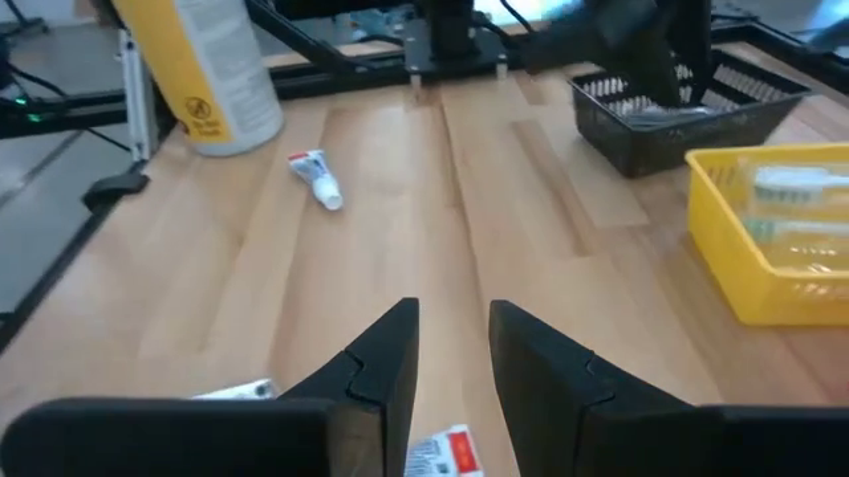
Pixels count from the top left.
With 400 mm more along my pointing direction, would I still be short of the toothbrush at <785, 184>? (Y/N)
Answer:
N
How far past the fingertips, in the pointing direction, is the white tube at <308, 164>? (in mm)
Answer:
302 mm
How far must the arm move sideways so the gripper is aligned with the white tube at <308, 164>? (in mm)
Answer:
left: 115 mm
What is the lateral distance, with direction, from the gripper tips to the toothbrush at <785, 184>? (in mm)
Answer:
right: 210 mm
